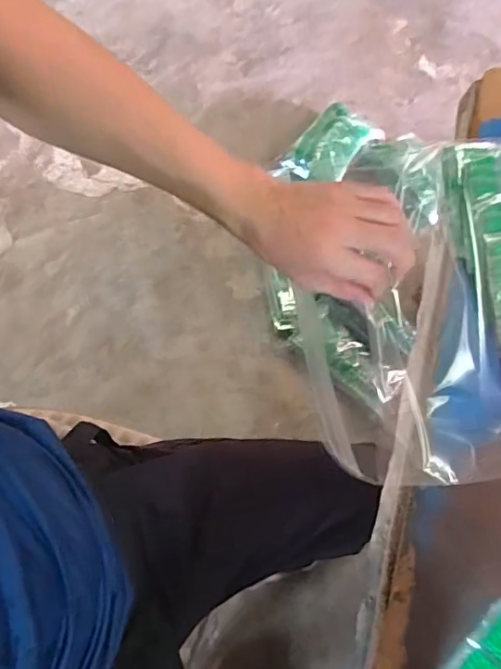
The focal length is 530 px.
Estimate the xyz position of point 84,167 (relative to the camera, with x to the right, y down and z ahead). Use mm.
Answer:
(-418, -405, 1436)

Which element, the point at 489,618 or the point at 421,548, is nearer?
the point at 489,618

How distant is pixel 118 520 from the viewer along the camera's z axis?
50.4 centimetres

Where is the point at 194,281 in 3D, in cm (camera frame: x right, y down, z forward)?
(-13.2, -11.3, 132.3)

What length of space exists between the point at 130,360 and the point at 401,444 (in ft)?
2.984

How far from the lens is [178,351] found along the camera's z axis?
124.6cm

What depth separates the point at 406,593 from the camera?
0.364m

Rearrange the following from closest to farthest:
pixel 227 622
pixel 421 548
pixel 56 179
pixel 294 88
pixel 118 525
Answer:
pixel 421 548 < pixel 118 525 < pixel 227 622 < pixel 56 179 < pixel 294 88

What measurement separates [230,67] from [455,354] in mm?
1330

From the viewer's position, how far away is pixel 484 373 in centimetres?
43.6

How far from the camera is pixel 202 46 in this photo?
5.115ft

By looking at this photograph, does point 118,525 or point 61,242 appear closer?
point 118,525

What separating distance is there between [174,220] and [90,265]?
0.230 metres

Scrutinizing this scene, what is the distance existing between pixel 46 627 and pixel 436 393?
0.349 meters

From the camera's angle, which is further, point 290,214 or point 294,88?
point 294,88

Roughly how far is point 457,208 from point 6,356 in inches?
40.96

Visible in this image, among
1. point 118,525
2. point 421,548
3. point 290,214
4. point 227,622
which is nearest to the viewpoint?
point 421,548

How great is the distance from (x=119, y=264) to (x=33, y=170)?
0.355 meters

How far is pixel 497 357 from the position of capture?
0.438 metres

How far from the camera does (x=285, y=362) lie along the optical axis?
4.032 ft

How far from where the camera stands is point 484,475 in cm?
39.6

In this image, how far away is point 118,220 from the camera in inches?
52.92

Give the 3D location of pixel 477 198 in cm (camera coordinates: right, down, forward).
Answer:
(19.7, -11.1, 47.7)
